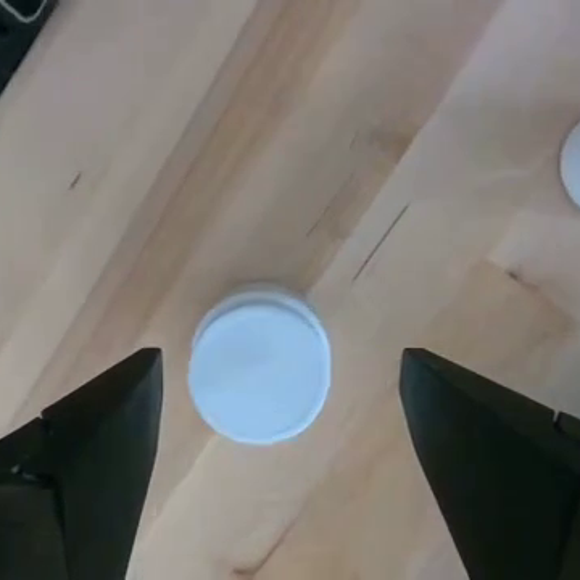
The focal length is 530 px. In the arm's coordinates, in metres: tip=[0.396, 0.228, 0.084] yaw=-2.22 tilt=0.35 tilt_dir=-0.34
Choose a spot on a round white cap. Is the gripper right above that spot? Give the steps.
Round white cap: at (263, 356)
Spot straight below the gripper: (296, 364)
Offset right in the picture ≈ -0.009 m
Offset up in the picture ≈ 0.002 m
Picture right, in the arm's axes = (cos(yaw), sin(yaw)) = (cos(-2.22), sin(-2.22)) = (-0.605, -0.797)
Picture up, in the arm's axes = (-sin(yaw), cos(yaw)) = (0.797, -0.605)
Move = offset right × picture right + offset up × picture up = -0.009 × (-0.605, -0.797) + 0.002 × (0.797, -0.605) = (0.007, 0.006) m
Goal = tip + move = (0.396, 0.228) + (0.007, 0.006) = (0.403, 0.234) m
Length of the move = √(0.007² + 0.006²) = 0.009 m
Lined up (within 0.02 m)? 0.009 < 0.02, so yes
